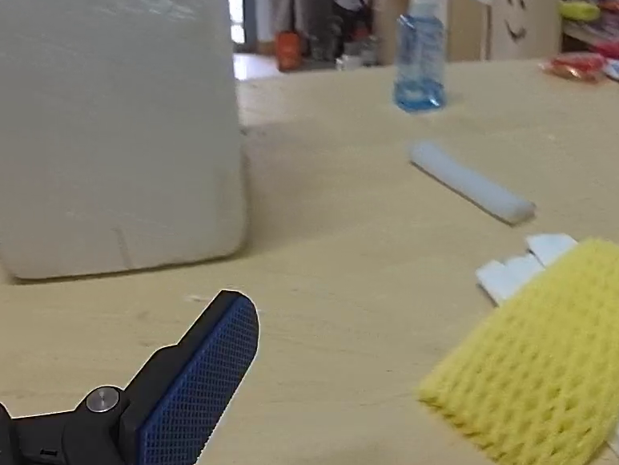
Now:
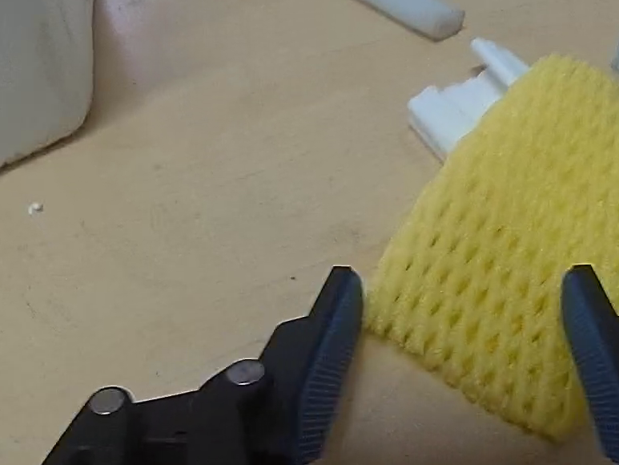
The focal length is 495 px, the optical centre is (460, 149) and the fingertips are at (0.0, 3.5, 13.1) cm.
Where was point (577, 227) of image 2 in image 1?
[587, 348]
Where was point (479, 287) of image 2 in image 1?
[511, 383]
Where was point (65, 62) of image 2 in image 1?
[232, 202]
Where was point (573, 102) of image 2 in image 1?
[595, 269]
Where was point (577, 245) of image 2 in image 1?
[585, 360]
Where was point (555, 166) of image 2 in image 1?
[578, 308]
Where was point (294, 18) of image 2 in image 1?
[405, 199]
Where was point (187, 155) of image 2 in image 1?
[319, 284]
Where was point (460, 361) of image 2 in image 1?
[497, 435]
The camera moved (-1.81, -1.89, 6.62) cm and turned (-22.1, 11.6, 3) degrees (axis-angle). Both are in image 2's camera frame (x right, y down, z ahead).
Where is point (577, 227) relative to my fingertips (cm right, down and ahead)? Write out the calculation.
In image 1: (587, 348)
Lens distortion: too large to triangulate
Estimated depth ≈ 13.2 cm
Right of the camera = (x − centre x) × depth ÷ focal length = (577 − 460) × 13.2 ÷ 495 = 3.1 cm
Down from the camera = (y − centre y) × depth ÷ focal length = (227 − 149) × 13.2 ÷ 495 = 2.1 cm
Offset = (right, down, depth) − fingertips = (3.1, 2.1, 13.2) − (0.0, 3.5, 13.1) = (3.1, -1.4, 0.1) cm
Between the fingers? maybe
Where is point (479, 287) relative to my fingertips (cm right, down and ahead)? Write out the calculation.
In image 1: (511, 383)
Lens distortion: too large to triangulate
Estimated depth ≈ 12.4 cm
Right of the camera = (x − centre x) × depth ÷ focal length = (479 − 460) × 12.4 ÷ 495 = 0.5 cm
Down from the camera = (y − centre y) × depth ÷ focal length = (287 − 149) × 12.4 ÷ 495 = 3.5 cm
Offset = (right, down, depth) − fingertips = (0.5, 3.5, 12.4) − (0.0, 3.5, 13.1) = (0.5, 0.0, -0.7) cm
Between the fingers? yes
